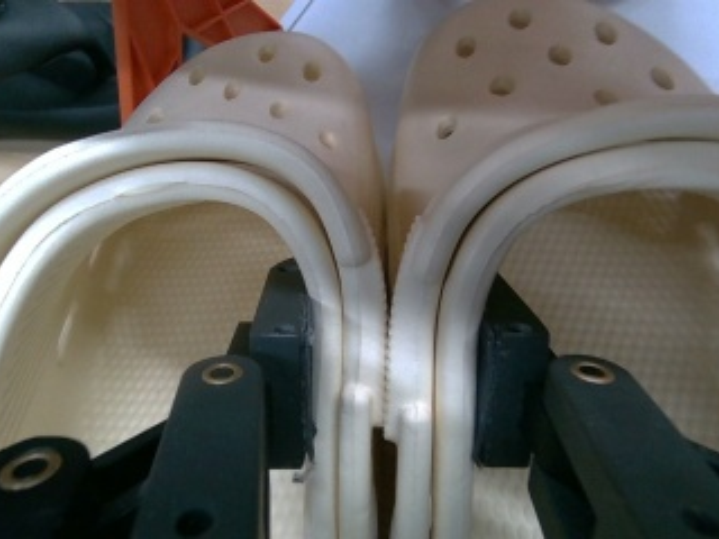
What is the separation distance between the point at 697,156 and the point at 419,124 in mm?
67

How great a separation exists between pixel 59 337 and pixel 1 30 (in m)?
0.20

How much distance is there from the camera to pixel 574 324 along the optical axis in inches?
5.30

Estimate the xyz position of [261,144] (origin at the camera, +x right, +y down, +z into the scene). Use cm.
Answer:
(-1.7, -2.2, 8.4)

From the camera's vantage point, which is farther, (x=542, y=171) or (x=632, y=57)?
(x=632, y=57)

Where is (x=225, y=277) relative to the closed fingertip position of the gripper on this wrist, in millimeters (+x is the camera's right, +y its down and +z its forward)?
(-49, -4, 49)

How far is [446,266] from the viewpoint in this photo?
7.8 centimetres

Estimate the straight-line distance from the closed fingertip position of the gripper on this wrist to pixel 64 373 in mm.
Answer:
96

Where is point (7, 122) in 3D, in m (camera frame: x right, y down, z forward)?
(-0.194, -0.081, 0.259)

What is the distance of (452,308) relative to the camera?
7.8 cm

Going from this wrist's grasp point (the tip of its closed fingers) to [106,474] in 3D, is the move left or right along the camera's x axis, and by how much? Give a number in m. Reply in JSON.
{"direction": "left", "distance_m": 0.036}

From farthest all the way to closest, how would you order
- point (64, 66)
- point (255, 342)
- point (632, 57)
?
point (64, 66) → point (632, 57) → point (255, 342)

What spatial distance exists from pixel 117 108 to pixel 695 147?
0.26 meters

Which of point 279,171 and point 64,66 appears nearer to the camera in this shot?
point 279,171

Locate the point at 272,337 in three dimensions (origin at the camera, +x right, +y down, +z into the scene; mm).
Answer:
(-13, 11, 75)

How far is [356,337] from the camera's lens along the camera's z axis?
3.24 inches

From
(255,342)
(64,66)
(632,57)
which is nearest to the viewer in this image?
(255,342)

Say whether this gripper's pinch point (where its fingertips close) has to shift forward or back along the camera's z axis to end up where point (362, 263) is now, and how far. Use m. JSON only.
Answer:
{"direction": "back", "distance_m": 0.028}

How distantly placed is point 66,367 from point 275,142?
0.10 meters

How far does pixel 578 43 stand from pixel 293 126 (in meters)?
0.07

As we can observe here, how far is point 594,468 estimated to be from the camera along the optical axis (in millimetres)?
56

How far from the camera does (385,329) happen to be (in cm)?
8.4

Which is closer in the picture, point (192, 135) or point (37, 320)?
point (192, 135)

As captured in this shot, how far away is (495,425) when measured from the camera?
3.06 inches

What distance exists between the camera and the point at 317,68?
0.417 feet

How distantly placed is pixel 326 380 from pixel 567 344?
0.250 feet

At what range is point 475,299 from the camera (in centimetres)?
7.8
